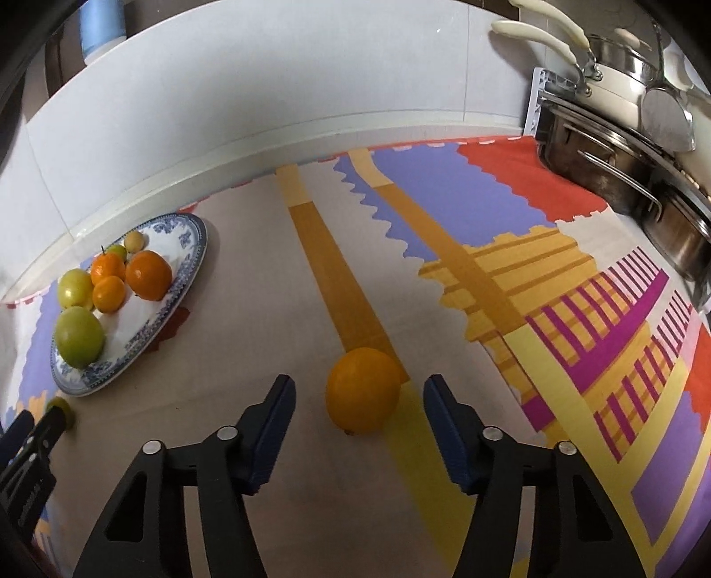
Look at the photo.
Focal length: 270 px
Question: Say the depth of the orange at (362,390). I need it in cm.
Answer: 10.6 centimeters

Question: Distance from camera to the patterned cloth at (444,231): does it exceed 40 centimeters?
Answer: No

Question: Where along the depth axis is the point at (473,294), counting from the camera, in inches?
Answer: 6.6 inches

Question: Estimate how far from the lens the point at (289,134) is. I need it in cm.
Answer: 26.4 centimeters

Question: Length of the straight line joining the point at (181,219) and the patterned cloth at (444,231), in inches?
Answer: 10.2 inches

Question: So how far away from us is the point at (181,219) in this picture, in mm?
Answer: 233 millimeters

